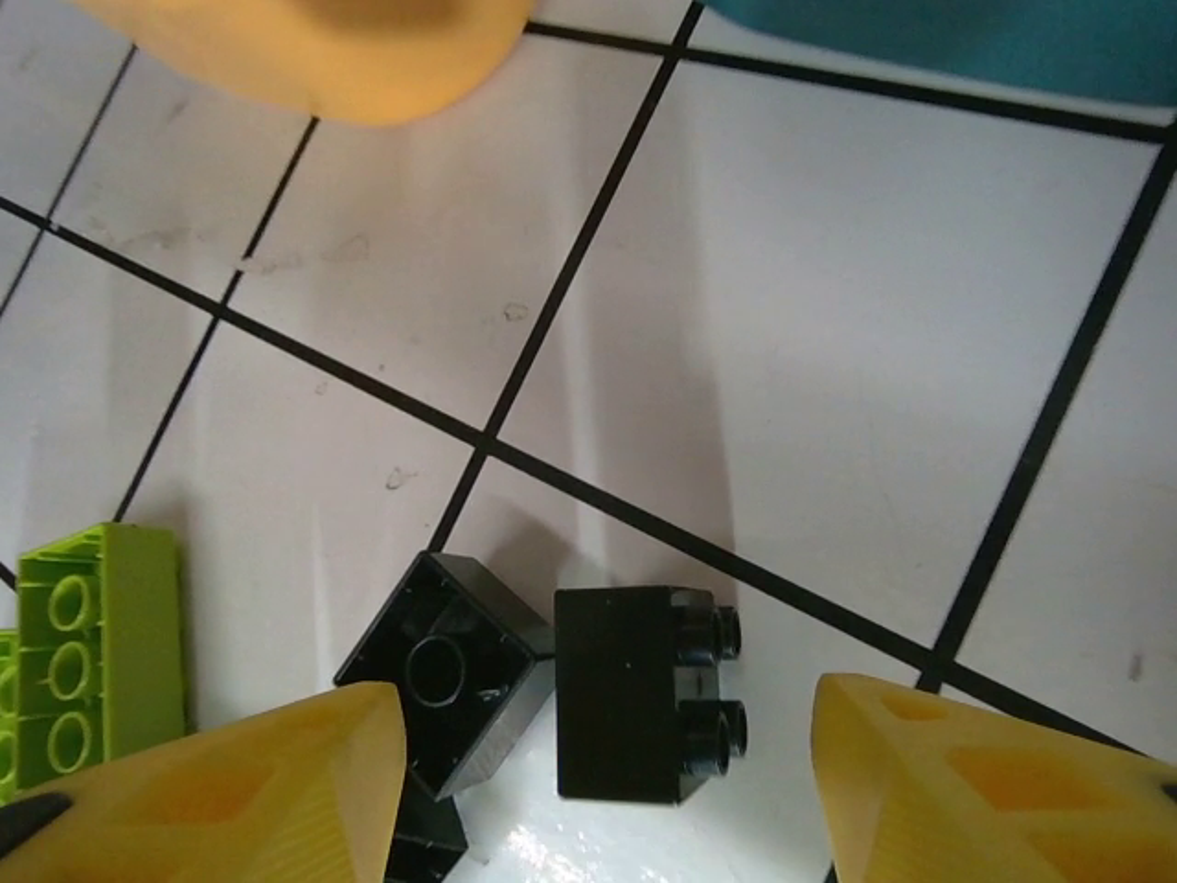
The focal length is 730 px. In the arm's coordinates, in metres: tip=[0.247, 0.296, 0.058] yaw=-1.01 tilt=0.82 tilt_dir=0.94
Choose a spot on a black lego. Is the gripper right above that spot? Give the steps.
Black lego: pixel (635, 696)
Spot straight below the gripper: (644, 708)
Offset right in the picture ≈ -0.001 m
Offset up in the picture ≈ 0.002 m
Picture right, in the arm's axes = (cos(yaw), sin(yaw)) = (cos(-1.01), sin(-1.01)) = (0.532, -0.847)
Picture up, in the arm's axes = (-sin(yaw), cos(yaw)) = (0.847, 0.532)
Move = offset right · picture right + offset up · picture up = -0.001 · (0.532, -0.847) + 0.002 · (0.847, 0.532) = (0.001, 0.002) m
New position = tip + move = (0.247, 0.296) + (0.001, 0.002) = (0.248, 0.298) m
Distance to move = √(0.001² + 0.002²) = 0.002 m
Lined up (within 0.02 m)? 0.002 < 0.02, so yes
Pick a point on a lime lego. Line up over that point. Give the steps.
Lime lego: pixel (92, 644)
Spot straight below the gripper: (644, 708)
Offset right in the picture ≈ -0.140 m
Offset up in the picture ≈ 0.012 m
Picture right, in the arm's axes = (cos(yaw), sin(yaw)) = (cos(-1.01), sin(-1.01)) = (0.532, -0.847)
Picture up, in the arm's axes = (-sin(yaw), cos(yaw)) = (0.847, 0.532)
Move = offset right · picture right + offset up · picture up = -0.140 · (0.532, -0.847) + 0.012 · (0.847, 0.532) = (-0.064, 0.125) m
New position = tip + move = (0.247, 0.296) + (-0.064, 0.125) = (0.183, 0.421) m
Distance to move = √((-0.064)² + 0.125²) = 0.140 m
Lined up before the move (within 0.02 m)? 0.140 ≥ 0.02, so no
